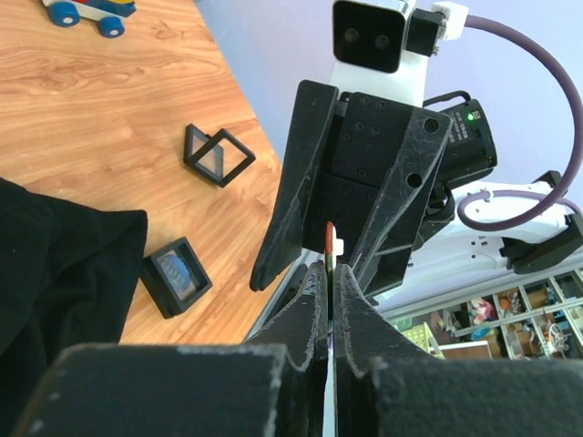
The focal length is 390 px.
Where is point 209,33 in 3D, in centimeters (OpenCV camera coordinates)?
(-15.2, -35.3, 77.0)

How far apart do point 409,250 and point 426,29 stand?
0.12 metres

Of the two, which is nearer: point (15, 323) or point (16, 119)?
point (15, 323)

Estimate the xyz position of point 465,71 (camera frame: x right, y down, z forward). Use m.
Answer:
(0.325, -0.275, 0.701)

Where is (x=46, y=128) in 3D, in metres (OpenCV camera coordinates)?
(-0.232, -0.086, 0.401)

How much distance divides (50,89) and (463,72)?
643 millimetres

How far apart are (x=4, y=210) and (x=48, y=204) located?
34mm

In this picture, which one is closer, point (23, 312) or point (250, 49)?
point (23, 312)

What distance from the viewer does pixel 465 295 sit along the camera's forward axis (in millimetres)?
855

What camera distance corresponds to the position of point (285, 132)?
0.86 m

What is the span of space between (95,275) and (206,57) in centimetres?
50.5

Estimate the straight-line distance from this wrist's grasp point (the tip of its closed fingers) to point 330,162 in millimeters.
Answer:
98

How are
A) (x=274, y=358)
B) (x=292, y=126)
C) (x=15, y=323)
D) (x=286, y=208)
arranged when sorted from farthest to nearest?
(x=15, y=323), (x=292, y=126), (x=286, y=208), (x=274, y=358)

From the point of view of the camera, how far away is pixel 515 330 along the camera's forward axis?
453.6 centimetres

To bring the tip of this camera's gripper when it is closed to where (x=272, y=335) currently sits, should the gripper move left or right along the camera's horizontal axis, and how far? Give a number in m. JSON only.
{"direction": "left", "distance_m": 0.019}

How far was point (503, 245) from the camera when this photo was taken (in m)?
0.48

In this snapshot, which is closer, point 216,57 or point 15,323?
point 15,323

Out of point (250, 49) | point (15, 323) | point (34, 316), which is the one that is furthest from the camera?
point (250, 49)

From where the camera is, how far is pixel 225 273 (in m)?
0.54

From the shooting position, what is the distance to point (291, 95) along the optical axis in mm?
833

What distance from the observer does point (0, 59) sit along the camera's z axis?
39.0cm

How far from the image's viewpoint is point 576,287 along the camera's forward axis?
174.67 inches

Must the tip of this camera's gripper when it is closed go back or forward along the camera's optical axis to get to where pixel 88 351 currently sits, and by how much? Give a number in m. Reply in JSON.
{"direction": "back", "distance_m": 0.113}

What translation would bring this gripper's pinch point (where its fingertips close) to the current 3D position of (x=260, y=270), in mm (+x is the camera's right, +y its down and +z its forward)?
(-29, 4, 28)

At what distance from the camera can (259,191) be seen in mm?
706

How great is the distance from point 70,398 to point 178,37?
2.375 feet

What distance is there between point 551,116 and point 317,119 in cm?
67.6
